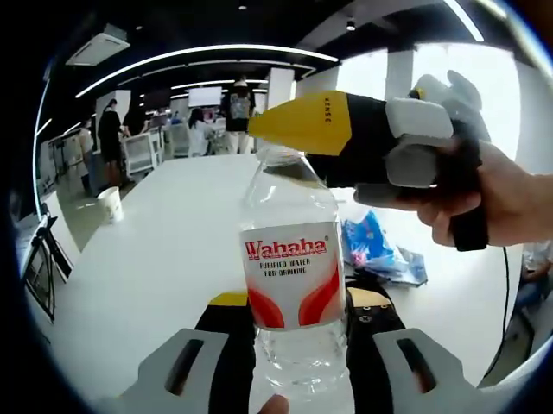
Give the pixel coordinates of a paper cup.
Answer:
(111, 203)

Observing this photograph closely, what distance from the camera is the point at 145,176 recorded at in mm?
1877

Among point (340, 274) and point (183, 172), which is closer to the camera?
point (340, 274)

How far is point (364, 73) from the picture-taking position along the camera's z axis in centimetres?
265.8

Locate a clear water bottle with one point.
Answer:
(292, 276)

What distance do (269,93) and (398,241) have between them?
5.696 m

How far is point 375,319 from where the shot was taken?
0.222 ft

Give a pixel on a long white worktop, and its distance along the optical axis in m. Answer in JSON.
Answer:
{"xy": [155, 250], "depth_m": 0.275}

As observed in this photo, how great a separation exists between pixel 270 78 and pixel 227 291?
588.3cm

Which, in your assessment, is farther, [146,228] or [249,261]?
[146,228]

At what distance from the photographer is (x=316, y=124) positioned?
0.069m

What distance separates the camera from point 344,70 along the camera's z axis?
3155 mm

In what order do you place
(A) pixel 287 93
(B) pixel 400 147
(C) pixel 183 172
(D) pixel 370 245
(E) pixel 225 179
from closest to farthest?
(B) pixel 400 147, (D) pixel 370 245, (E) pixel 225 179, (C) pixel 183 172, (A) pixel 287 93

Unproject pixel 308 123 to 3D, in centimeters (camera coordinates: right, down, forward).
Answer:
(0.6, -3.7, 7.0)

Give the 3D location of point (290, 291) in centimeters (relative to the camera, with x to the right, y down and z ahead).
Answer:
(-0.1, 3.4, 7.4)

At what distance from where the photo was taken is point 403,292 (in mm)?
247

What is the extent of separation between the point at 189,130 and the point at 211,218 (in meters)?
2.554

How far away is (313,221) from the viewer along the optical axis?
0.252 feet

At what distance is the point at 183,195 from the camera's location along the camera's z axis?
479mm

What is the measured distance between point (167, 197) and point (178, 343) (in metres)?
0.544
